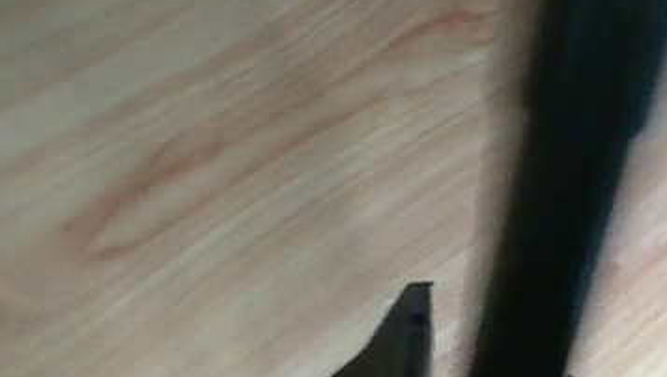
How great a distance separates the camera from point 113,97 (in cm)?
24.3

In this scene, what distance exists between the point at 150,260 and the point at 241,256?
25mm

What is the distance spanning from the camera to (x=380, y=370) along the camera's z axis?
0.334 ft

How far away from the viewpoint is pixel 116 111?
24.2 centimetres

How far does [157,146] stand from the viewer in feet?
0.799

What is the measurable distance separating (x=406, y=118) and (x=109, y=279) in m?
0.102

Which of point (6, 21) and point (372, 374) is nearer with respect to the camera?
point (372, 374)

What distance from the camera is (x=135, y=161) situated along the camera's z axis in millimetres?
242

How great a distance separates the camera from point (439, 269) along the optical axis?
0.852ft

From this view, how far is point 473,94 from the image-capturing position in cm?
27.2

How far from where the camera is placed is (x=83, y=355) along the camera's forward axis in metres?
0.230

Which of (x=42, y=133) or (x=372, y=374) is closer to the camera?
(x=372, y=374)

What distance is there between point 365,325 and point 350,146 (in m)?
0.056

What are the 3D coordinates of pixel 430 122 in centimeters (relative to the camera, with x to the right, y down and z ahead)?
(3.3, -2.2, 26.7)

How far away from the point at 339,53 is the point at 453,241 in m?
0.071

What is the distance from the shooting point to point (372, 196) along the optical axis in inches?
10.13

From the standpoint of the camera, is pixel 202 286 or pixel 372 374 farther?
pixel 202 286

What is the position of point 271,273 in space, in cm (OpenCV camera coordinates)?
(-1.7, 2.5, 24.6)

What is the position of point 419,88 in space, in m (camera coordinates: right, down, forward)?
(0.029, -0.033, 0.267)

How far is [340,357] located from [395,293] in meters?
0.026

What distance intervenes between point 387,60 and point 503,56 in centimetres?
4.3
